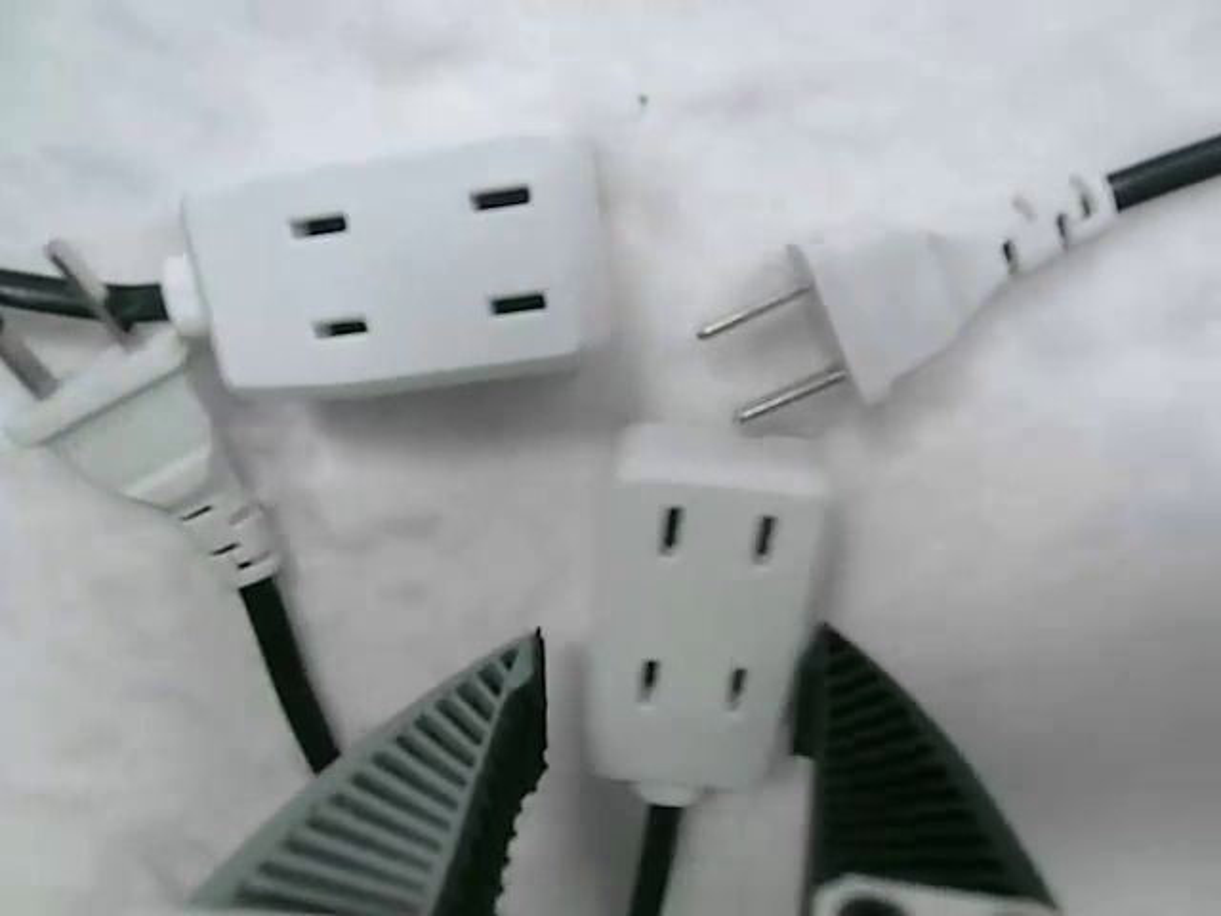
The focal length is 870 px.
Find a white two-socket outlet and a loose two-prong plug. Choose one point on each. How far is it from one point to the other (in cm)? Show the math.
White two-socket outlet: pixel (701, 573), depth ≈ 11.5 cm
Loose two-prong plug: pixel (870, 315), depth ≈ 10.7 cm
Difference across the image ≈ 3.8 cm
Depth difference = 11.5 - 10.7 = 0.8 cm
Straight-line distance = √(difference across the image² + depth difference²) = √(3.8² + 0.8²) = 3.9 cm
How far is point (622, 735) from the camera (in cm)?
12.4
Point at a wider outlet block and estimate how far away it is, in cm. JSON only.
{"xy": [392, 268], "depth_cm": 9.7}
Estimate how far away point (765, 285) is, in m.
0.106
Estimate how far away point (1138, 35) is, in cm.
9.5
